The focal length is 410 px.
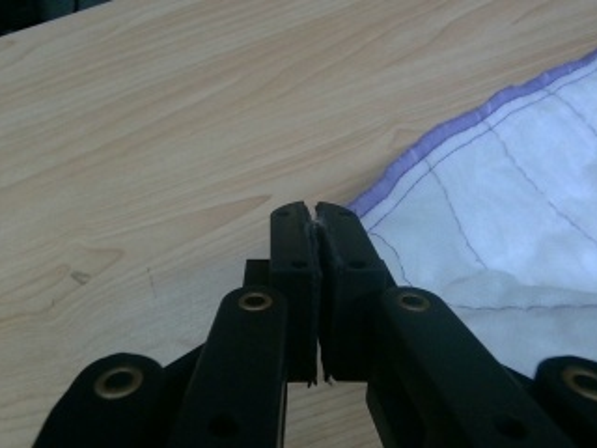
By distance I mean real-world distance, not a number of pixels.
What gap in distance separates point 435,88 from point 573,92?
0.066 meters

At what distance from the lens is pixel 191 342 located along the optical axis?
160mm

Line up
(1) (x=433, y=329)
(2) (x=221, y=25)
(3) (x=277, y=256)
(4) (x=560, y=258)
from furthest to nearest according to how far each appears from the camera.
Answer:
1. (2) (x=221, y=25)
2. (4) (x=560, y=258)
3. (3) (x=277, y=256)
4. (1) (x=433, y=329)

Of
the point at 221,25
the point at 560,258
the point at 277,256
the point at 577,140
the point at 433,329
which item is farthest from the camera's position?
the point at 221,25

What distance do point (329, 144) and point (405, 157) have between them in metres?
0.037

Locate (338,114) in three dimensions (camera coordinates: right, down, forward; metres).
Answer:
(0.020, -0.057, 0.212)

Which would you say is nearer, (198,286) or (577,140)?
(198,286)

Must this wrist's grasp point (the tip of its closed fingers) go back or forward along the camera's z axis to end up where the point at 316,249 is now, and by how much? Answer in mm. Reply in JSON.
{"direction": "back", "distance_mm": 20}

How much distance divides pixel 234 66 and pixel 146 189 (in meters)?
0.092

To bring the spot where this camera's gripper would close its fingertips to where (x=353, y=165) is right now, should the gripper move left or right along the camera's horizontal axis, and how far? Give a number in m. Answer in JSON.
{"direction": "right", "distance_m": 0.024}

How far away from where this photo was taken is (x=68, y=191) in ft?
0.652

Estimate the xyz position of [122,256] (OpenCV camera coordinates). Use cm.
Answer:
(-8.0, 1.5, 18.0)

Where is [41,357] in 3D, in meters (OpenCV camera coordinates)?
(-0.106, 0.055, 0.160)

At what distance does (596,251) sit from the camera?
17.0 centimetres

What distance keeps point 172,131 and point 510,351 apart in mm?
184

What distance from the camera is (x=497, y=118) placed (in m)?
0.205

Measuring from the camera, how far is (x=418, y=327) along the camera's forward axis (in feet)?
0.210

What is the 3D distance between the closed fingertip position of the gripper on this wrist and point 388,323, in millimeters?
50

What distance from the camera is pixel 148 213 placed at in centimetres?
19.0

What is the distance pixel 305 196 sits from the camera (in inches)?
7.46

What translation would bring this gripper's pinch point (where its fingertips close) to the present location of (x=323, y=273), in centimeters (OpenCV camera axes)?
(0.3, 0.3, -2.5)

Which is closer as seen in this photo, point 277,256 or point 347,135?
point 277,256

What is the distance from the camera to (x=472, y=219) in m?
0.179

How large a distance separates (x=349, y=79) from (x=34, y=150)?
17.8 cm

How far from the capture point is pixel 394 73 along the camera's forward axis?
0.731 feet

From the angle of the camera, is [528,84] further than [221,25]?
No

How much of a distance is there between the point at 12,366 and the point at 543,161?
248 mm
